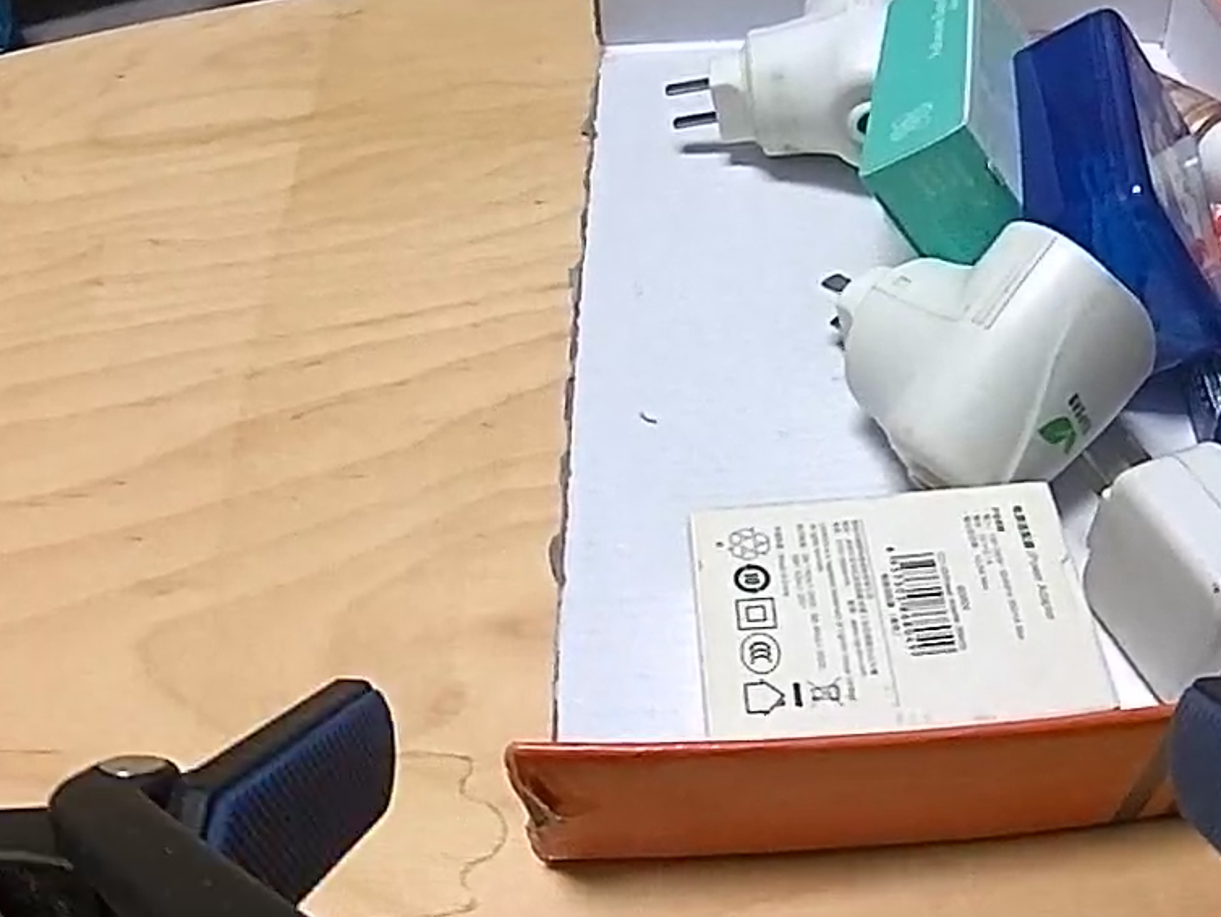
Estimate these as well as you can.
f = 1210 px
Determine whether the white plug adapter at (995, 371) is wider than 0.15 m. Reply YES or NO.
NO
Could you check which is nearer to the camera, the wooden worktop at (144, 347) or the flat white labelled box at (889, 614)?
flat white labelled box
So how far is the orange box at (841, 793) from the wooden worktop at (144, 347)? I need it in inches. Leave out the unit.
9.9
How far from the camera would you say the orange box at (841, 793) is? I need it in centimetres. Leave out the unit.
20.3
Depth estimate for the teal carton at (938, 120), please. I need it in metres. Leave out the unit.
0.279
